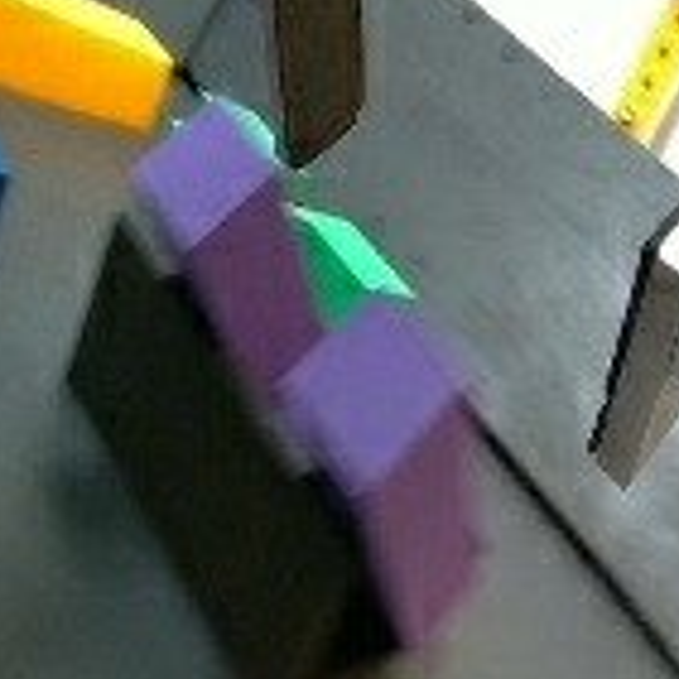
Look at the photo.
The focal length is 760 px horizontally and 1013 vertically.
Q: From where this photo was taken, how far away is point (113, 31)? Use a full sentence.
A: Seen from the camera, point (113, 31) lies at a depth of 17.0 inches.
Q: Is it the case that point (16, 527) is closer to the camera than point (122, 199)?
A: Yes.
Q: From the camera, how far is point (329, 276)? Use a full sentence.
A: Measured from the camera, point (329, 276) is 16.0 inches away.
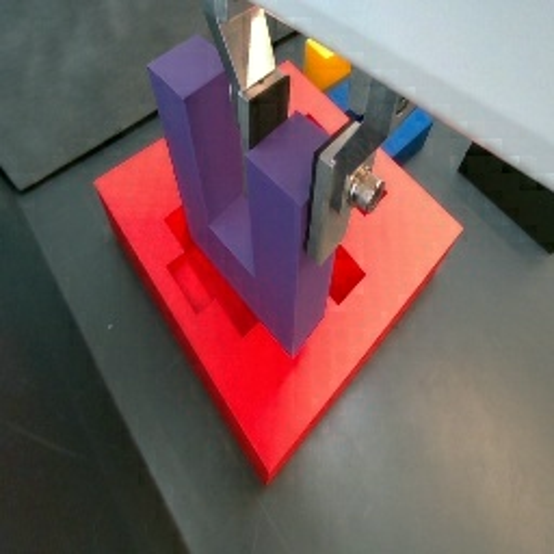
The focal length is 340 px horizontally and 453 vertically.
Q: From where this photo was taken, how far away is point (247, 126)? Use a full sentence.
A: Seen from the camera, point (247, 126) lies at a depth of 5.2 inches.
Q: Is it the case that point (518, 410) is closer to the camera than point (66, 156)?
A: Yes.
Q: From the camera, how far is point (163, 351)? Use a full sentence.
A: Measured from the camera, point (163, 351) is 11.3 inches away.
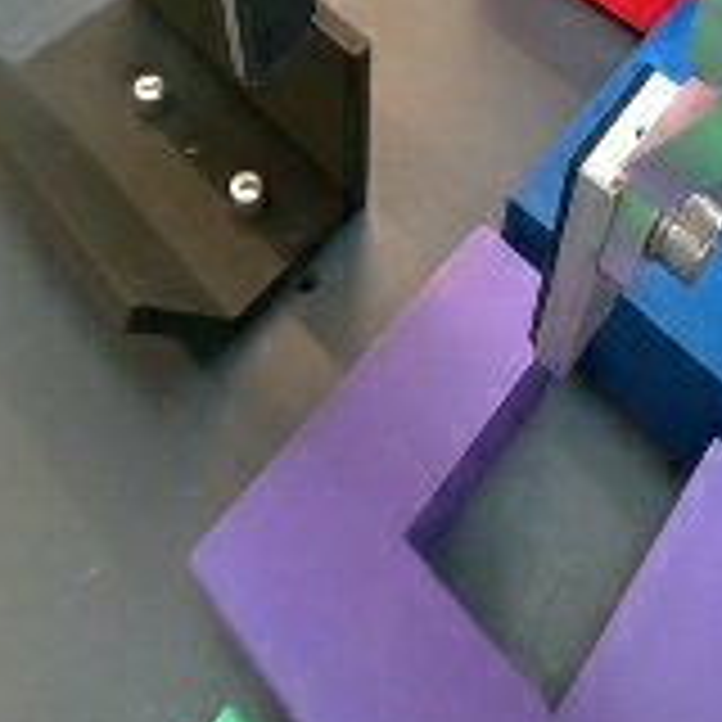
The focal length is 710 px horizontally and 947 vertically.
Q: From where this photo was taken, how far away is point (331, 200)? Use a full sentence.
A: Seen from the camera, point (331, 200) lies at a depth of 8.7 inches.
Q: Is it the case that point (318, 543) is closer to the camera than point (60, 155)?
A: Yes.
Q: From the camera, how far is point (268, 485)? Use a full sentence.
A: Measured from the camera, point (268, 485) is 6.2 inches away.
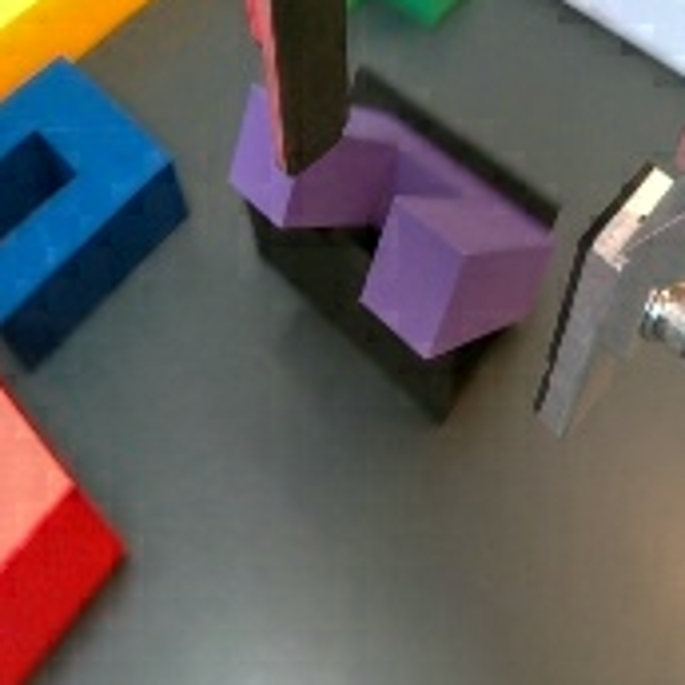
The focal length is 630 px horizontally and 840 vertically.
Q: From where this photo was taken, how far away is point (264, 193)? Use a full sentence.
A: Seen from the camera, point (264, 193) lies at a depth of 9.5 inches.
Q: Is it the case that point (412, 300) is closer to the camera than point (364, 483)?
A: Yes.
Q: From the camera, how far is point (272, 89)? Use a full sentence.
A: Measured from the camera, point (272, 89) is 6.4 inches away.
